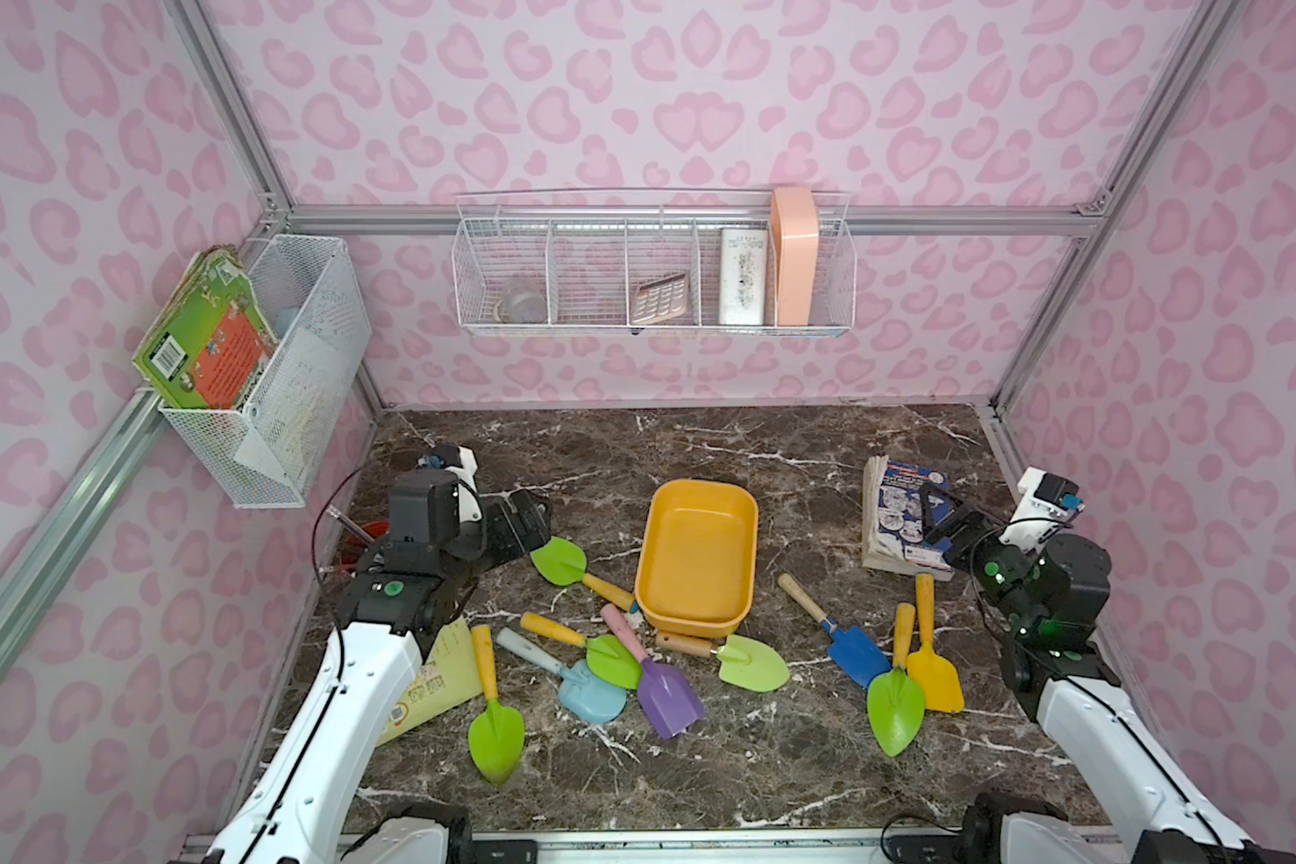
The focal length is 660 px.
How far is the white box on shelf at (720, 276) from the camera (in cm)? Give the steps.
Edges: (720, 325), (721, 228)
Physical span: about 13.8 cm
Span in the image = sqrt((721 - 720)^2 + (325 - 228)^2) = 97 px
Distance = focal length * physical span / span in the image = 660 * 13.8 / 97 = 93.9 cm
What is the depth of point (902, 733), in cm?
84.8
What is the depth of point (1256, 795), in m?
0.756
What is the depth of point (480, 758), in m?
0.839
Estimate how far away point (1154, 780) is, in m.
0.476
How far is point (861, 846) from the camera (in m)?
0.778
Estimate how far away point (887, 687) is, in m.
0.872
